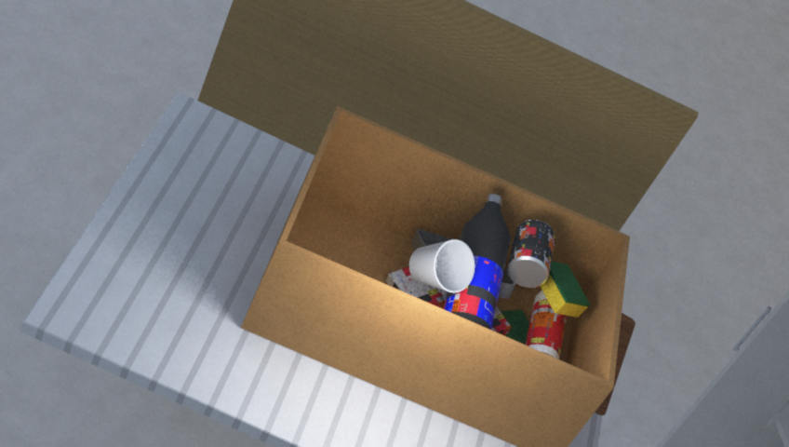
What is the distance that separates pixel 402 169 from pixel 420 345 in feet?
1.347

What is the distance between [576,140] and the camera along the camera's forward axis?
2.956 m

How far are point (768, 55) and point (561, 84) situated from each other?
286.2 cm

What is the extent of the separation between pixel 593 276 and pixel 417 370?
480mm

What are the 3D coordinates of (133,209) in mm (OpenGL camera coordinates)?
(-469, 26, -2407)

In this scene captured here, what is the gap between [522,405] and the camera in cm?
227.9

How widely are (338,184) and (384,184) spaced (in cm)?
9.2

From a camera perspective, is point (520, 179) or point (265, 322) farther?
point (520, 179)

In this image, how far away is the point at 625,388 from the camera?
3.773m

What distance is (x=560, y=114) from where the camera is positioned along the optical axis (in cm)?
292.5

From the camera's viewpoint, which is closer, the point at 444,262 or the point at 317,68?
the point at 444,262

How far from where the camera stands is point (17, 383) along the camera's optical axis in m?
3.048

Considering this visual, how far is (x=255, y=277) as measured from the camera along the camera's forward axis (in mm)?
2398

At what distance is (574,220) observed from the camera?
98.57 inches

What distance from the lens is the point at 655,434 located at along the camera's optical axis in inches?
145.26

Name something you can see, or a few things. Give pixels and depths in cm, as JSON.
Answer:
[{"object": "cup", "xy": [443, 265], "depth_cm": 233.4}]

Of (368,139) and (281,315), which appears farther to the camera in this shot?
(368,139)

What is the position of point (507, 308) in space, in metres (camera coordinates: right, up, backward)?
(0.218, -0.164, -2.579)
